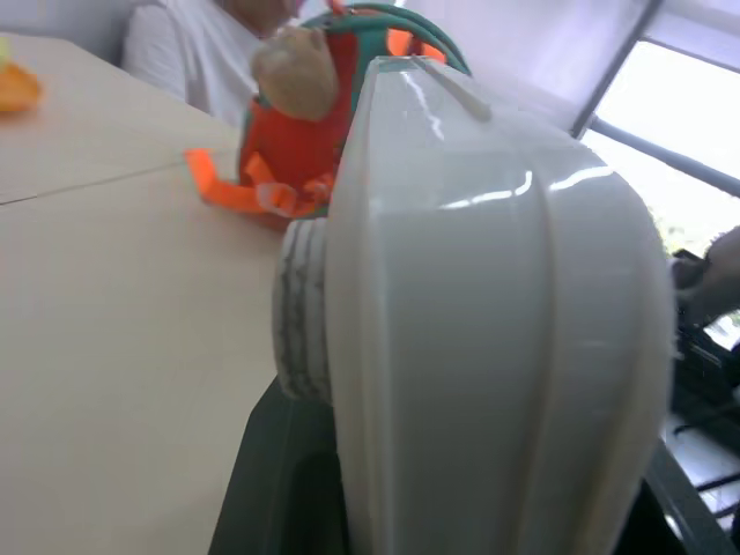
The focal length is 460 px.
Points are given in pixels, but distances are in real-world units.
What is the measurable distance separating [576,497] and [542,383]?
0.68 inches

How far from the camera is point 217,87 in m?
0.932

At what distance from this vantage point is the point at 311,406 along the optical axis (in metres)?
0.064

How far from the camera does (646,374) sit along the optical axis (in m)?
0.052

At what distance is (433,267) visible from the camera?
0.052 meters

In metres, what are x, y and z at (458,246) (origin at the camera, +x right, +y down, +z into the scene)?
(0.010, -0.004, 0.052)

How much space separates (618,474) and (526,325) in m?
0.023

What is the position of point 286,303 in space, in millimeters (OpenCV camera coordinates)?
(-11, 3, 58)

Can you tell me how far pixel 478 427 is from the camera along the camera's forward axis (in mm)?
53

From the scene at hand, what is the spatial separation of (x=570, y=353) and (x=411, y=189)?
0.088ft

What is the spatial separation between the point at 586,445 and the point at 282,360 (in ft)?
0.126

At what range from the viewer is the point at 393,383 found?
5.1 cm

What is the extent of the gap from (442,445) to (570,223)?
0.030 metres

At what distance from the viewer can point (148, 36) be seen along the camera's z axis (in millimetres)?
878

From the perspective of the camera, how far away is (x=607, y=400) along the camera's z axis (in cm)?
5.3

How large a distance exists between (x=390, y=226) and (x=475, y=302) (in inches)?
0.51

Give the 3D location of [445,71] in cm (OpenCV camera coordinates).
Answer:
(1.6, -4.5, 9.7)

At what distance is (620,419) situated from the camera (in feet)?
0.176
